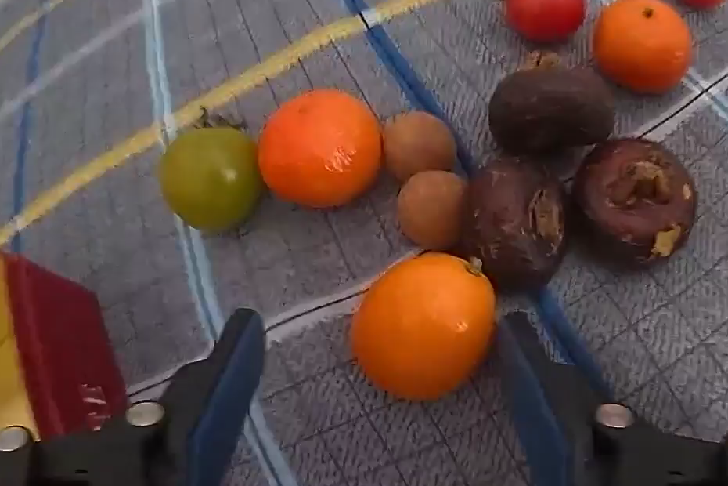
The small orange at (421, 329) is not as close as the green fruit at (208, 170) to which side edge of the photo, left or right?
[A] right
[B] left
B
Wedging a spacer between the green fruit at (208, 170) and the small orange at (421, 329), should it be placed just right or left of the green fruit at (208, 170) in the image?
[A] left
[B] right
B
